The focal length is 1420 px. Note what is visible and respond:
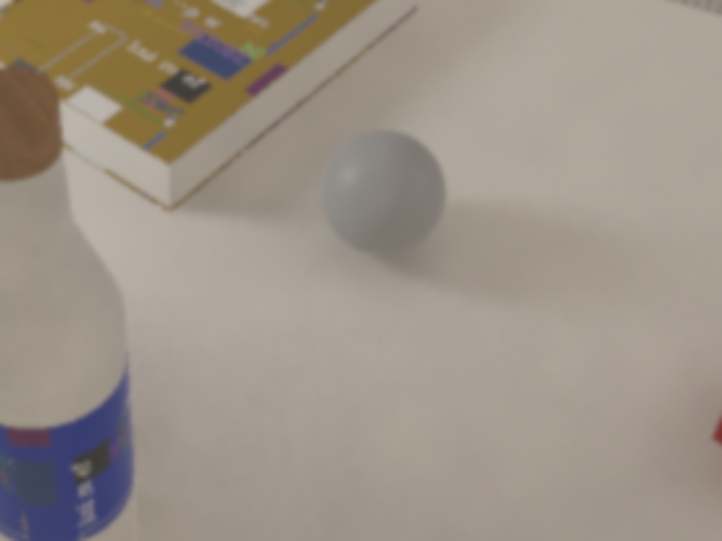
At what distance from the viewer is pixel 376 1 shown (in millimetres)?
757

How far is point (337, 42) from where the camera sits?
2.450 feet

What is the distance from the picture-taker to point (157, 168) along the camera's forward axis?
0.672 metres

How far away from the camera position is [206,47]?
719 mm

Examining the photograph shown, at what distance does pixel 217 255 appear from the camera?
67.0 centimetres

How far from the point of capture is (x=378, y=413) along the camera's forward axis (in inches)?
24.31
